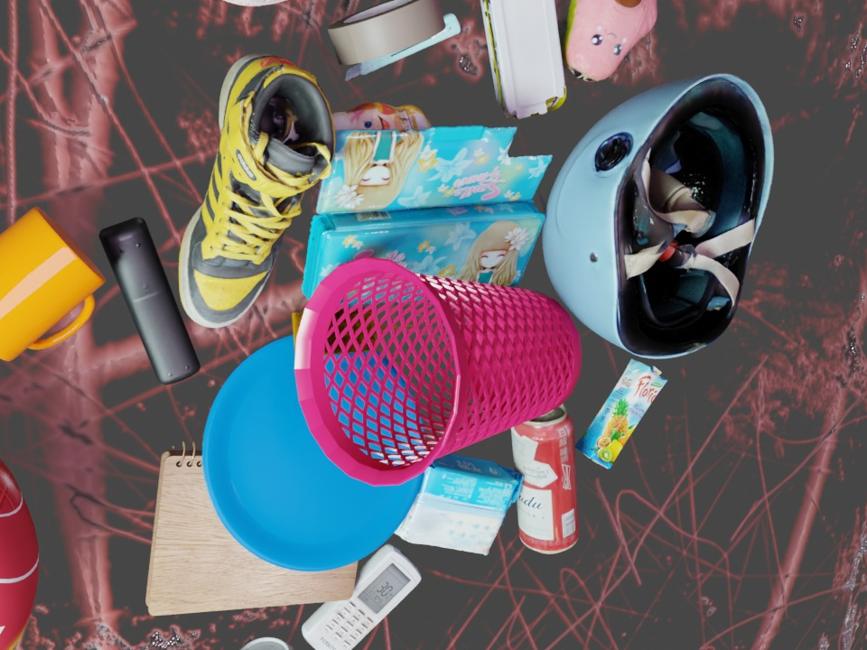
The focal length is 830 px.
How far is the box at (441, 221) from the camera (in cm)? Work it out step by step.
Edge pixels: (310, 223), (543, 215)
True span across the line of sight ≈ 21.1 cm
Span in pixels = √((543 - 310)² + (223 - 215)²) = 233 px
Depth = focal length × true span / span in pixels = 830 × 21.1 / 233 = 75.2 cm
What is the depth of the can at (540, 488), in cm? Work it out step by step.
Edge pixels: (542, 415), (551, 554)
True span across the line of sight ≈ 15.4 cm
Span in pixels = √((551 - 542)² + (554 - 415)²) = 139 px
Depth = focal length × true span / span in pixels = 830 × 15.4 / 139 = 92.0 cm
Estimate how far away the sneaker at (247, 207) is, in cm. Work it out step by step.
Edge pixels: (285, 58), (214, 327)
True span across the line of sight ≈ 22.6 cm
Span in pixels = √((285 - 214)² + (327 - 58)²) = 278 px
Depth = focal length × true span / span in pixels = 830 × 22.6 / 278 = 67.5 cm
